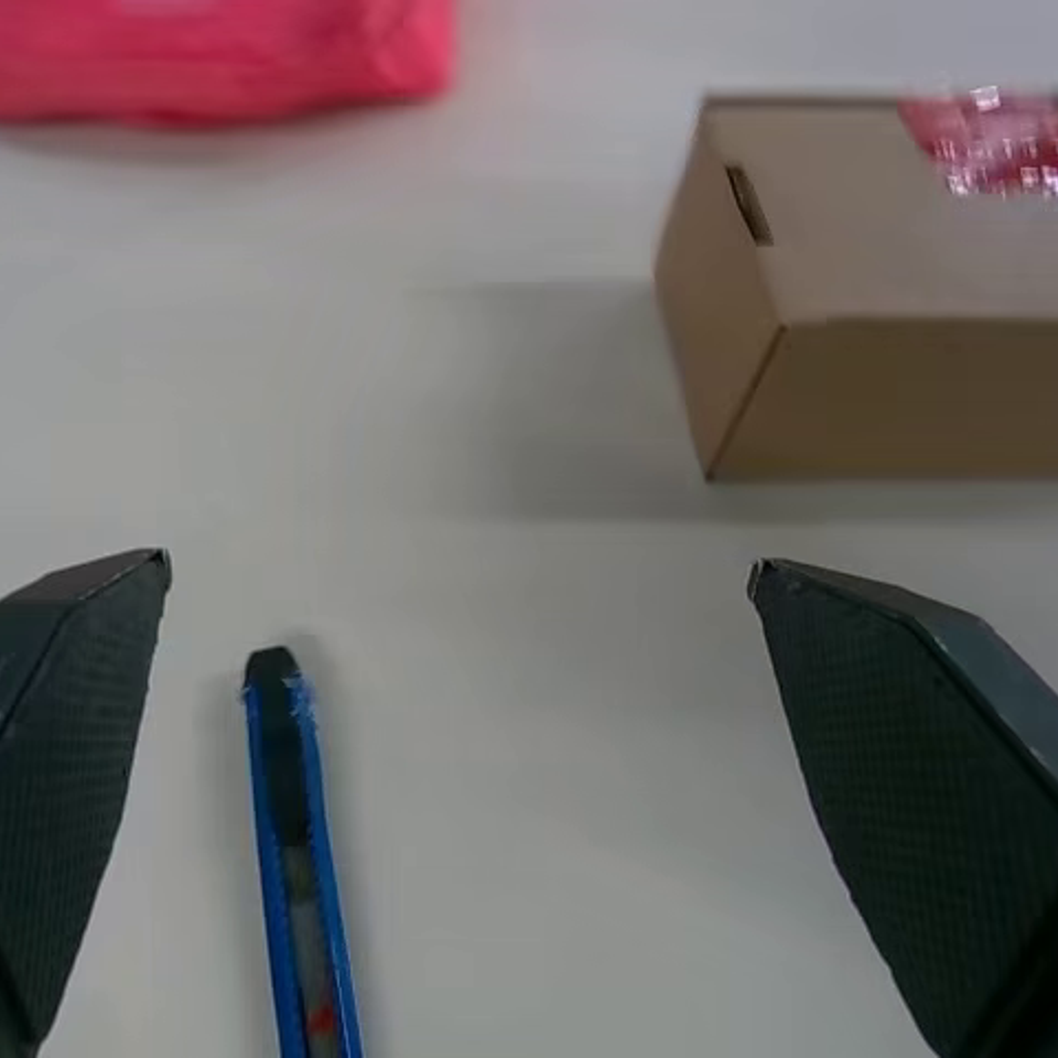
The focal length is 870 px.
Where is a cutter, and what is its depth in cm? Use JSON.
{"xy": [298, 858], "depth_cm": 17.7}
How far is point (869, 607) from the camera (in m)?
0.08
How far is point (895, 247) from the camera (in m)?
0.20
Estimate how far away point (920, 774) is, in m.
0.07
